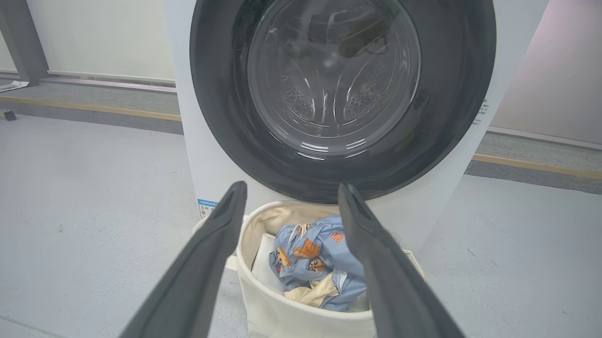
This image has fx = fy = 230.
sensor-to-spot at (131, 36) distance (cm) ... 136.6
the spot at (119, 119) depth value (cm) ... 135.0
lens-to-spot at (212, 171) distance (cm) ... 57.0
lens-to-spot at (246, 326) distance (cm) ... 50.5
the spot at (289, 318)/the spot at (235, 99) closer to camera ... spot at (289, 318)
